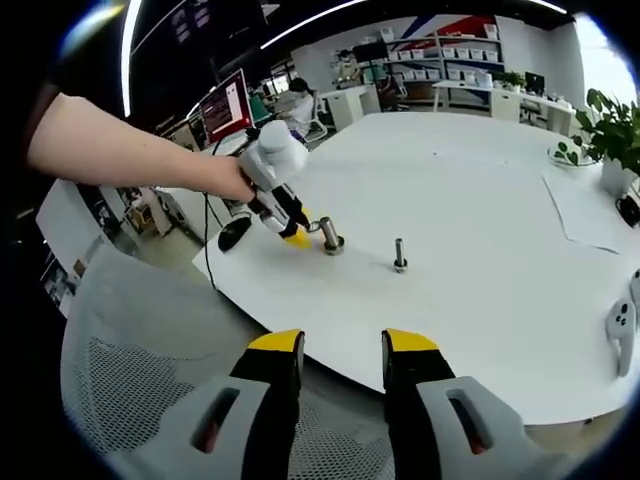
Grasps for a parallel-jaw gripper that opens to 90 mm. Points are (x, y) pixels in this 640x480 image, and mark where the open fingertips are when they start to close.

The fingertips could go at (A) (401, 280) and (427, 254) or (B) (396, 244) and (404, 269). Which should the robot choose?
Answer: B

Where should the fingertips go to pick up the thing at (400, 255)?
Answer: [[386, 255], [414, 258]]

